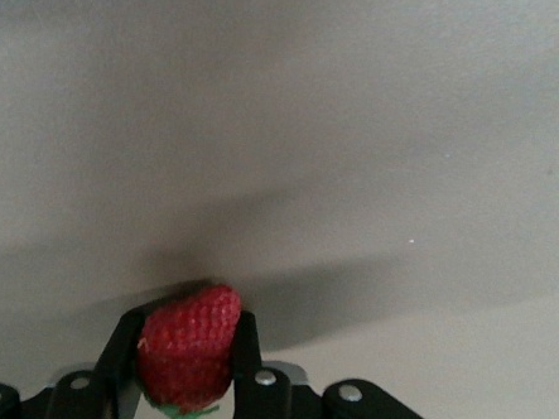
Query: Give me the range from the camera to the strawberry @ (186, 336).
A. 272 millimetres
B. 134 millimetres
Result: B.
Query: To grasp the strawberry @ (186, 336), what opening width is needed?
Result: 26 millimetres
